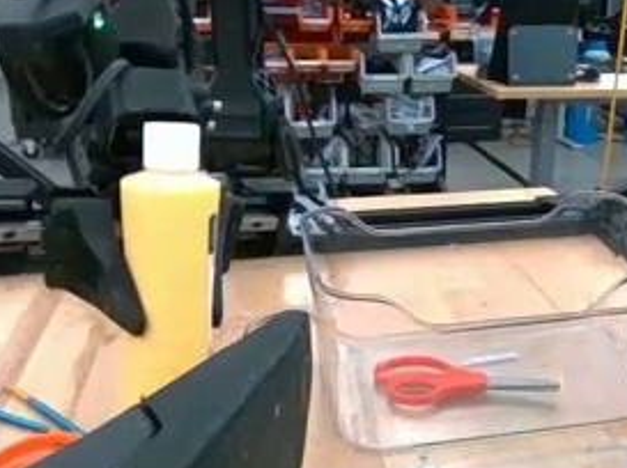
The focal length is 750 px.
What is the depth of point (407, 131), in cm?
237.7
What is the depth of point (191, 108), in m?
0.407
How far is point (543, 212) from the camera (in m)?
0.844
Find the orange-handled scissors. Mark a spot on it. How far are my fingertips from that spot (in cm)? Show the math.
Where the fingertips would meet: pixel (470, 338), depth ≈ 10.9 cm
Orange-handled scissors: pixel (419, 379), depth ≈ 51.1 cm
Ahead = object depth - fingertip depth = 51.1 - 10.9 = 40.2 cm
Right of the fingertips ≈ 0.4 cm
Down from the fingertips ≈ 9.7 cm
Straight-line distance = √(ahead² + right² + down²) = √(40.2² + 0.4² + 9.7²) = 41.4 cm
